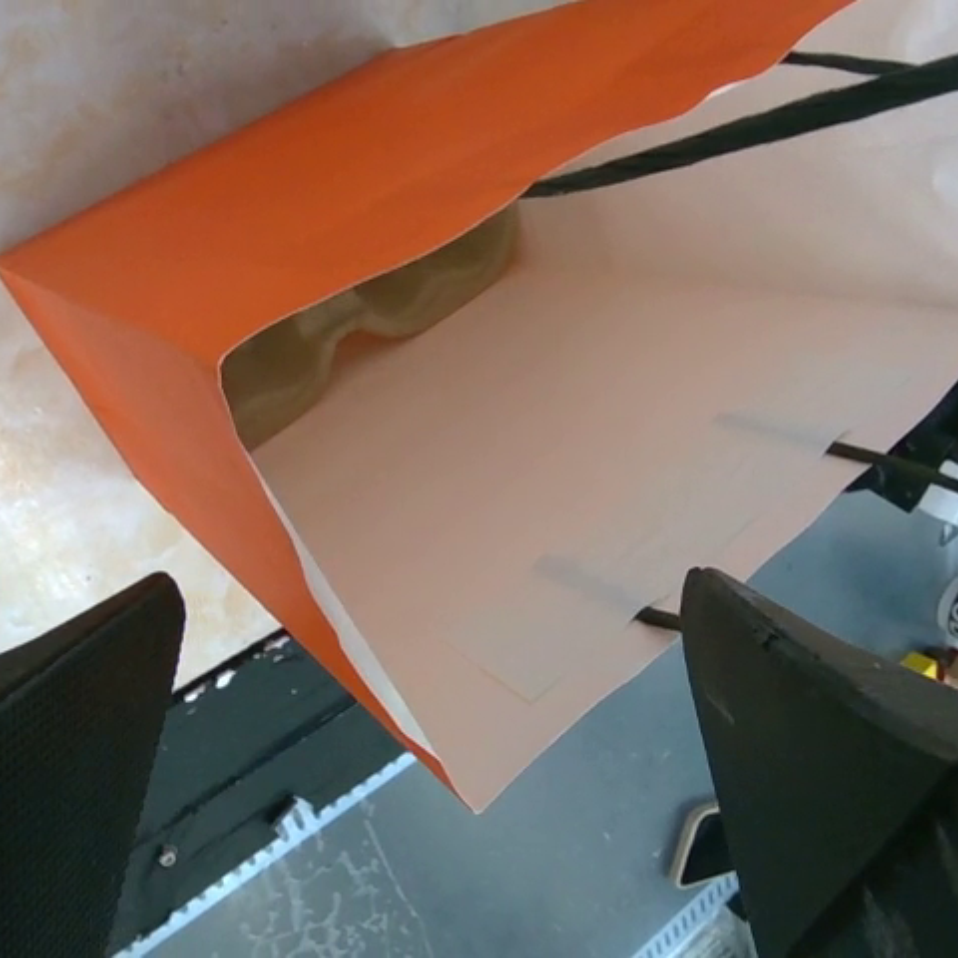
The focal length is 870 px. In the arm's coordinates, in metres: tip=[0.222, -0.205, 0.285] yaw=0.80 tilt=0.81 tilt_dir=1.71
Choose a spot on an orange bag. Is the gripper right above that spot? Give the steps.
Orange bag: pixel (549, 454)
Where the gripper would land: (87, 382)
Offset right in the picture ≈ 0.113 m
Offset up in the picture ≈ -0.010 m
Picture right, in the arm's axes = (cos(yaw), sin(yaw)) = (cos(0.80), sin(0.80)) = (0.697, 0.717)
Picture up, in the arm's axes = (-sin(yaw), cos(yaw)) = (-0.717, 0.697)
Move = offset right × picture right + offset up × picture up = 0.113 × (0.697, 0.717) + (-0.010) × (-0.717, 0.697) = (0.086, 0.074) m
Goal = tip + move = (0.222, -0.205) + (0.086, 0.074) = (0.308, -0.131) m
Length of the move = √(0.086² + 0.074²) = 0.113 m
Lined up (within 0.02 m)? 0.113 ≥ 0.02, so no
